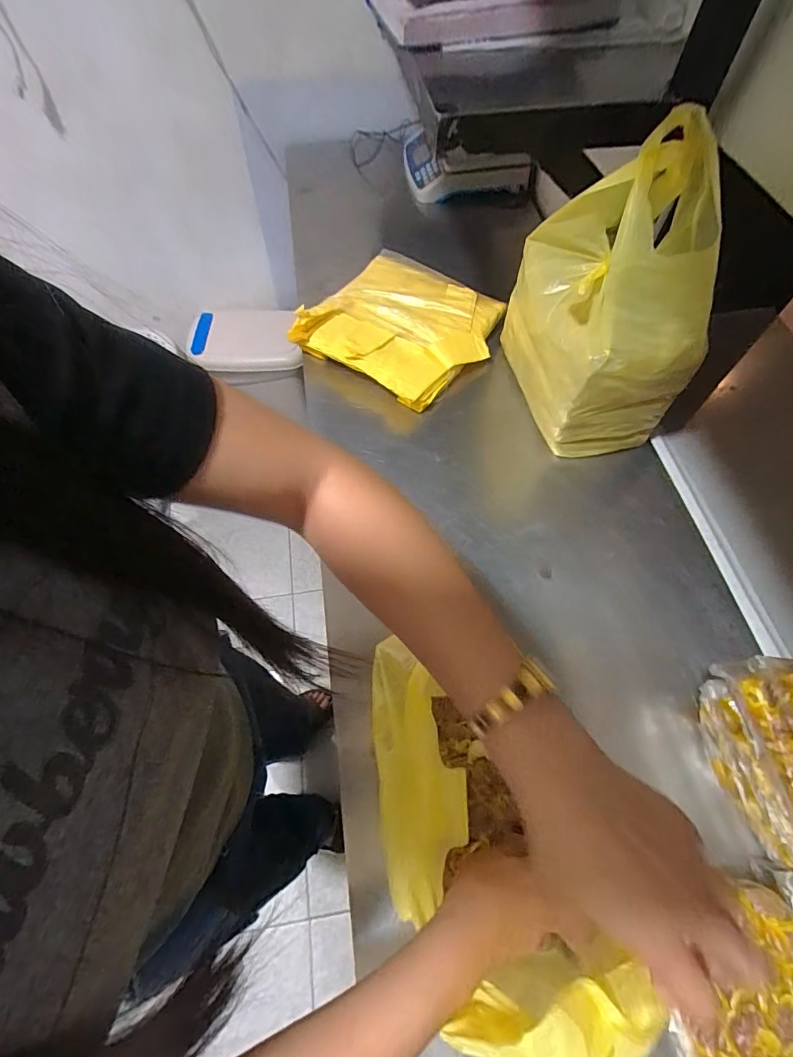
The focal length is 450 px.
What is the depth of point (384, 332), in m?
0.694
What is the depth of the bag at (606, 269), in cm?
53.8
